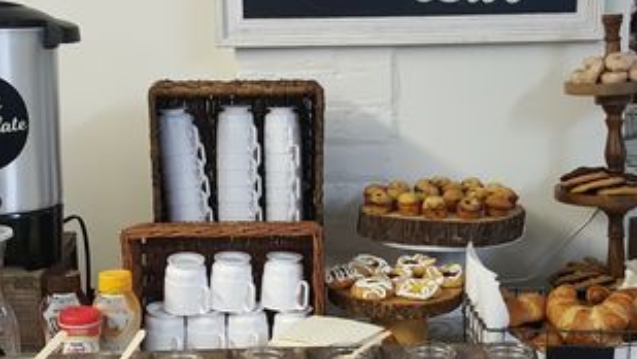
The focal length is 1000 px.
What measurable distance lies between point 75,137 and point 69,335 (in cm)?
63

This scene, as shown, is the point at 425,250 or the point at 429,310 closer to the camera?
the point at 429,310

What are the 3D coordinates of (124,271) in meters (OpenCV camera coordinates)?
(-0.26, 0.12, 1.35)

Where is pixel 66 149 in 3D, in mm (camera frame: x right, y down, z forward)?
(-446, -53, 1784)

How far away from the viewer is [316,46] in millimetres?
1703

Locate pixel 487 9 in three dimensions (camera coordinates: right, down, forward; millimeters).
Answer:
(287, -288, 1697)

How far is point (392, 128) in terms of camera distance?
5.78 feet

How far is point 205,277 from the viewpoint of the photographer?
4.41 feet

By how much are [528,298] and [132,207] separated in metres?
0.77

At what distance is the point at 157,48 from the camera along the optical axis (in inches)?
68.9

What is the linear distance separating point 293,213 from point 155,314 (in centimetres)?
28

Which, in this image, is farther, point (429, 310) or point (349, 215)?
point (349, 215)

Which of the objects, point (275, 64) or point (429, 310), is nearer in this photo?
point (429, 310)

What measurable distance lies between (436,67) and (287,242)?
1.60 ft

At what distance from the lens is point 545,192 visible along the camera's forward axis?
1802mm

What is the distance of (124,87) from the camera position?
5.78 ft

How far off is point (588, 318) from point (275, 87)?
0.56 m

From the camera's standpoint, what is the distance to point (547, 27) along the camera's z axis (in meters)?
1.71

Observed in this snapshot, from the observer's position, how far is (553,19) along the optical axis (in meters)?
1.70

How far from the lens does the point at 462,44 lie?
172 centimetres

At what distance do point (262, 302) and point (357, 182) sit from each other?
47 cm
